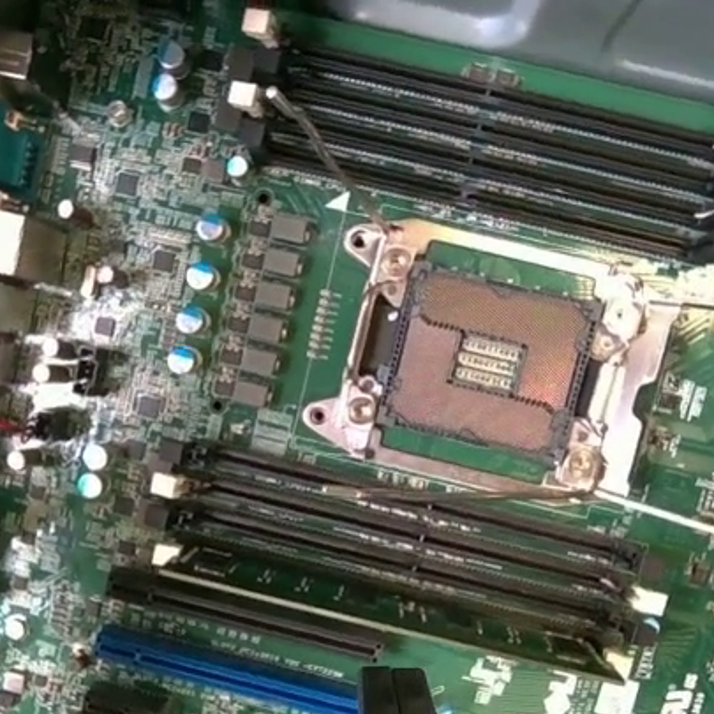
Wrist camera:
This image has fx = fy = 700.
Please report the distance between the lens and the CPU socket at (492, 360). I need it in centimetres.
Looks like 21.6 cm.
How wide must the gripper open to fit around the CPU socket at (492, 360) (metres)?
About 0.058 m across.
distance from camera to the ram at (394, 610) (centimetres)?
Looks like 20.5 cm.
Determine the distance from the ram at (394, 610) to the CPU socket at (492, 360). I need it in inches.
They're about 3.2 in apart.
